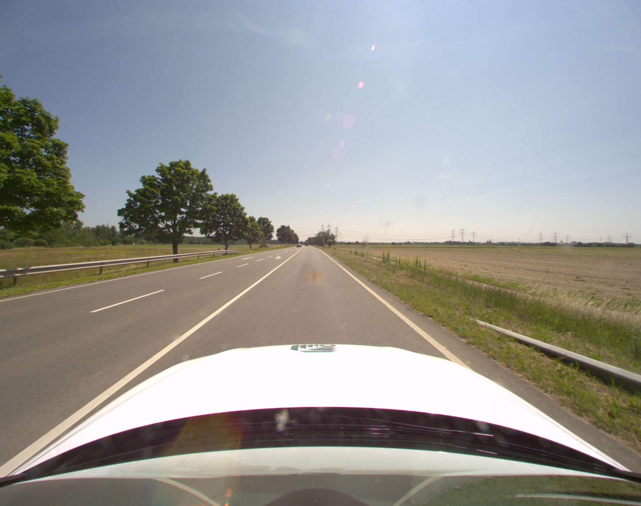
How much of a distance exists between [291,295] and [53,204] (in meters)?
11.7

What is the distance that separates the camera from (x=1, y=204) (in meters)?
9.80

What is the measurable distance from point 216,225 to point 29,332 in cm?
3568

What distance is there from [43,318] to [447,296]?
9455mm

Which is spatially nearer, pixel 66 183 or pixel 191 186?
pixel 66 183

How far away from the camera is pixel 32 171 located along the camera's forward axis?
398 inches

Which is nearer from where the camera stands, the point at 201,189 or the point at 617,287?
the point at 617,287

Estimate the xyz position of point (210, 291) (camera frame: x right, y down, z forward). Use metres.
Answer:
(-3.55, 1.20, 8.75)

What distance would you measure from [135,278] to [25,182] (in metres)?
5.37

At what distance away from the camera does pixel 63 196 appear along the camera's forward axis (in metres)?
11.3

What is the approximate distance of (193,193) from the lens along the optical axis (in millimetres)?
25477

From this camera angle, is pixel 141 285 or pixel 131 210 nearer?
pixel 141 285

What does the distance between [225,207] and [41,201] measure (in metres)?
28.8

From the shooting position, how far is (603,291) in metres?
15.2

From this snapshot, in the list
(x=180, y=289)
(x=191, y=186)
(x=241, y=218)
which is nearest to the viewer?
(x=180, y=289)

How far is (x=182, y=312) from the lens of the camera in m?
5.99

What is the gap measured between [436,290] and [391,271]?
590cm

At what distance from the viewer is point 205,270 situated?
16.3 meters

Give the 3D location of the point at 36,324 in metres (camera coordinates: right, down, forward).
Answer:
(-5.54, 1.37, 5.20)

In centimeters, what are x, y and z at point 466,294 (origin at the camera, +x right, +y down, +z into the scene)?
(394, 110, 775)

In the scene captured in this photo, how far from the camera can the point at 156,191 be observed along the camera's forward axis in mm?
23014

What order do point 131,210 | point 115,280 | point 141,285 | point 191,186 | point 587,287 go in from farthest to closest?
point 191,186
point 131,210
point 587,287
point 115,280
point 141,285

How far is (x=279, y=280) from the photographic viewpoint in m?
11.2
